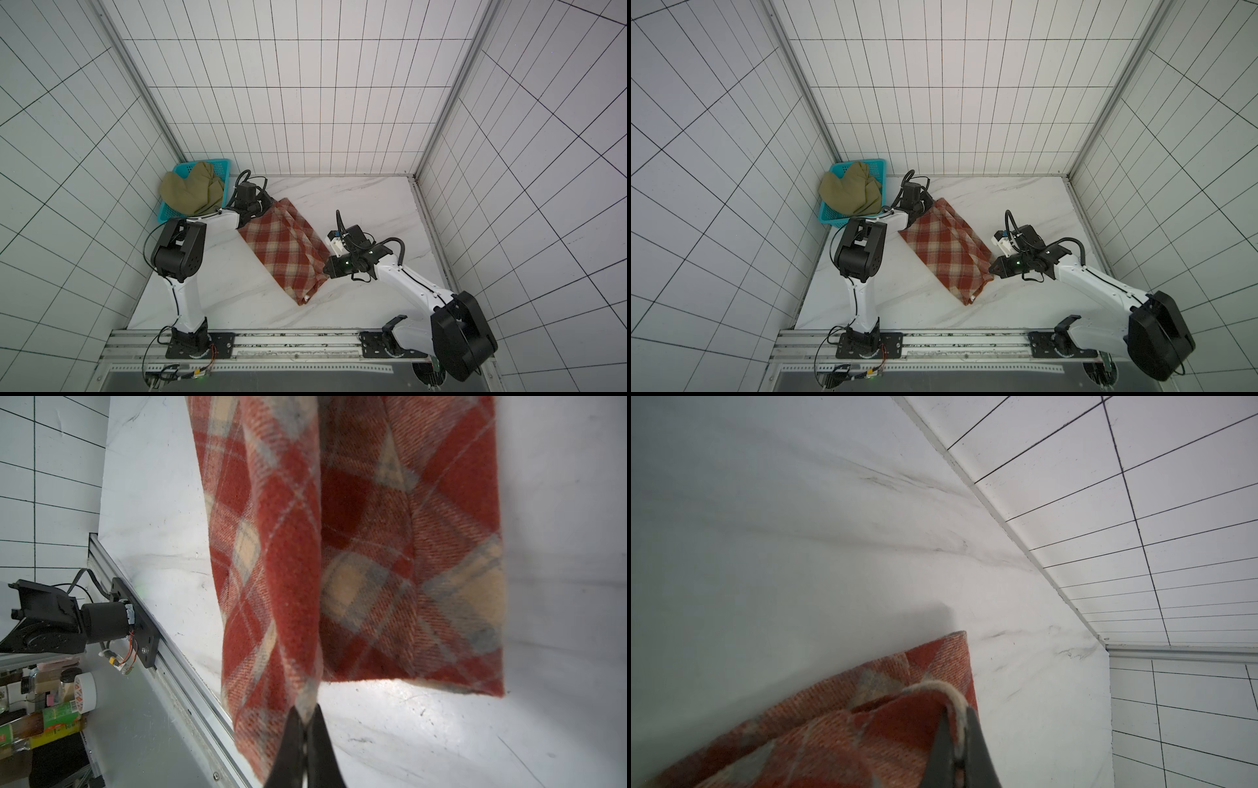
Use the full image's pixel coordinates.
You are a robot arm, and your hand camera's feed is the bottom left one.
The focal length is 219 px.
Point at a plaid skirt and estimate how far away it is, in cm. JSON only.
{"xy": [356, 549], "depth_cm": 12.5}
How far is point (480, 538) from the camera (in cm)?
11.4
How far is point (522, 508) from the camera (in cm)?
11.4
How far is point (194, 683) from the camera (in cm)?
30.4
